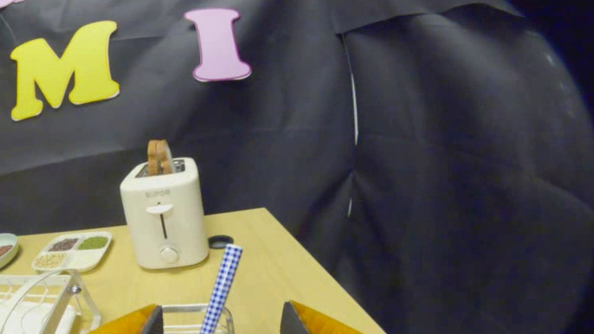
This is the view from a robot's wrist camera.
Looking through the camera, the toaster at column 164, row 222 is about 29.5 cm away.
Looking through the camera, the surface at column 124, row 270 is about 30.1 cm away.
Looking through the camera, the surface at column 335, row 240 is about 85.7 cm away.
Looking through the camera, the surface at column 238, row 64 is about 64.8 cm away.
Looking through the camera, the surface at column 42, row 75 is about 39.5 cm away.
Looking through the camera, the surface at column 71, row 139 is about 47.2 cm away.
